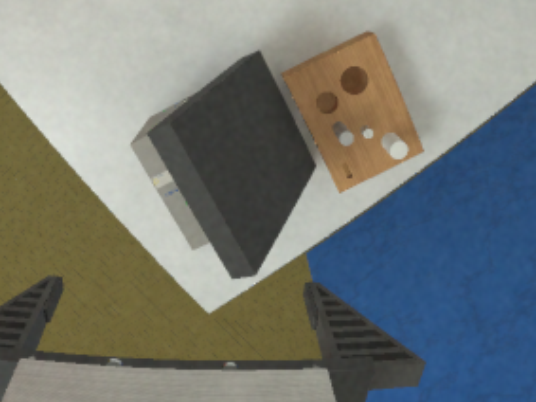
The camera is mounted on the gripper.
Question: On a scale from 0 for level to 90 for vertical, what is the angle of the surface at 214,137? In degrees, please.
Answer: 65

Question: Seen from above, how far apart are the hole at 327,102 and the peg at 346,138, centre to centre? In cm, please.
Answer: 2.7

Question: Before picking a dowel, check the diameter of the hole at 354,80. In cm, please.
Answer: 2.7

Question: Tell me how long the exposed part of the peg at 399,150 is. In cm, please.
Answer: 3.0

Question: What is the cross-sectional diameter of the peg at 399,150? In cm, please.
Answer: 1.8

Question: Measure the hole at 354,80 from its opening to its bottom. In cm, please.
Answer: 2.4

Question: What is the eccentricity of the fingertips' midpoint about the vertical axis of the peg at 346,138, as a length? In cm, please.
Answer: 11.7

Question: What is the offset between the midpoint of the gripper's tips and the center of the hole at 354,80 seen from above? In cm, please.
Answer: 13.5

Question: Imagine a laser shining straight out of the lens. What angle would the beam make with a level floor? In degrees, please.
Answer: 67

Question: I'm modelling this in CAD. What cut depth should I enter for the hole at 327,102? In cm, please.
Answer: 1.3

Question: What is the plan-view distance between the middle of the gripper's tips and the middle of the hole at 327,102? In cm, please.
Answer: 10.6

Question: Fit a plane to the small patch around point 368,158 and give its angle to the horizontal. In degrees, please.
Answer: 0

